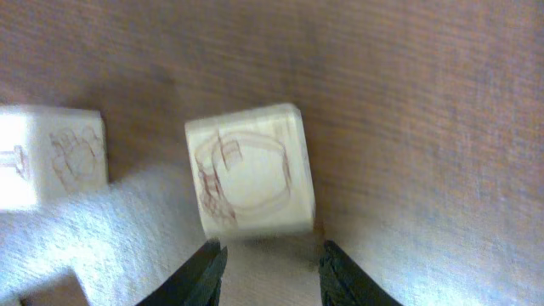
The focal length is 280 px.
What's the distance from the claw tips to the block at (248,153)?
Around 4.3 cm, I'd say.
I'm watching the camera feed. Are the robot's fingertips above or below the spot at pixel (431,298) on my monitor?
In the photo, the robot's fingertips are above the spot at pixel (431,298).
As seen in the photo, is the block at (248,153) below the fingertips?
No.
